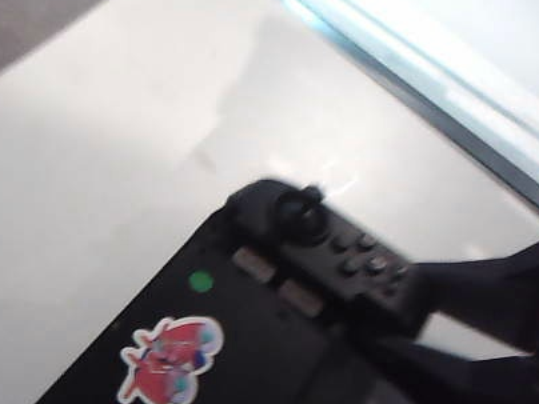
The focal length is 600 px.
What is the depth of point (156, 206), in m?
0.33
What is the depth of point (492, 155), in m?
1.44
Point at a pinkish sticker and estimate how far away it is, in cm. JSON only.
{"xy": [178, 351], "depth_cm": 26.0}
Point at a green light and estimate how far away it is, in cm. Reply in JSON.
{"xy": [202, 282], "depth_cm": 28.2}
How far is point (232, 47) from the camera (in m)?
0.42
